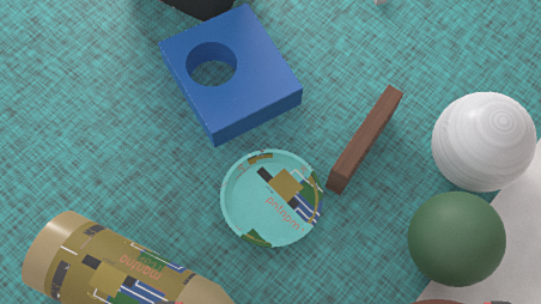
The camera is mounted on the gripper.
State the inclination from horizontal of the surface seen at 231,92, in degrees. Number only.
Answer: 0
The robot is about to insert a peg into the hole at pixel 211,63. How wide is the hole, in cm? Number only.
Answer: 3.6
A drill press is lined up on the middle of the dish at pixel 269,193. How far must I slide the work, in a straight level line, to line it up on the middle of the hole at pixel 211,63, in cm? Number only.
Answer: 10.1
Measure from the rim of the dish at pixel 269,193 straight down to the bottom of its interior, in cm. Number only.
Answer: 0.8
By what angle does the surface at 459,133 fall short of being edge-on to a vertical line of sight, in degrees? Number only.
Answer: 41
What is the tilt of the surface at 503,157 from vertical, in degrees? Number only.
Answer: 51
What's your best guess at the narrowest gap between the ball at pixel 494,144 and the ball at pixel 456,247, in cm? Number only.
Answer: 0.6
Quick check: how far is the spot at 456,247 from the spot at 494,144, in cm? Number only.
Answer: 6.9
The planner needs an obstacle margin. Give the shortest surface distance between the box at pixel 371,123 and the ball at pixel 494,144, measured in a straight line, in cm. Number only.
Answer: 2.8
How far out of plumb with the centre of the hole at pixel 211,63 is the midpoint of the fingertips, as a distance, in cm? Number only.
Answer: 19.6
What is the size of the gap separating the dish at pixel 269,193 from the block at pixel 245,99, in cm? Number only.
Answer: 1.9
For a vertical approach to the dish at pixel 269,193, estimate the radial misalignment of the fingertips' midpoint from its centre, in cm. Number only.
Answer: 9.7
